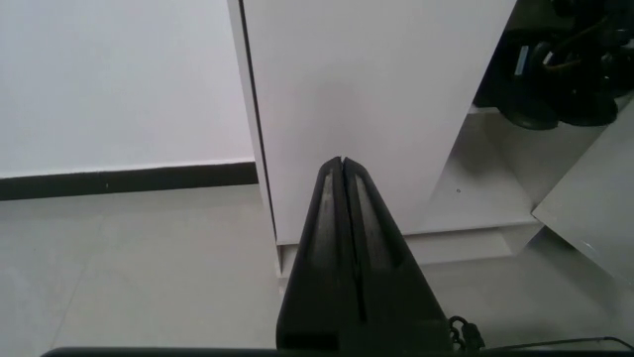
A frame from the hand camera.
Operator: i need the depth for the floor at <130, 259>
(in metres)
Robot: Around 0.550 metres.
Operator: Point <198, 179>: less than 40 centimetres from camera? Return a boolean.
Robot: false
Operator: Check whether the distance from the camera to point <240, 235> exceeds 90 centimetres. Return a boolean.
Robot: false
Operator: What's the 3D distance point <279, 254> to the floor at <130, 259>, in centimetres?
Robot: Best guess: 27.6 centimetres.
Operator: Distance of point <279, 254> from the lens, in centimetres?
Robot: It's roughly 47.4 centimetres from the lens.
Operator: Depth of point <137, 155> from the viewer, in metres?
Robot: It's about 0.575 metres away.
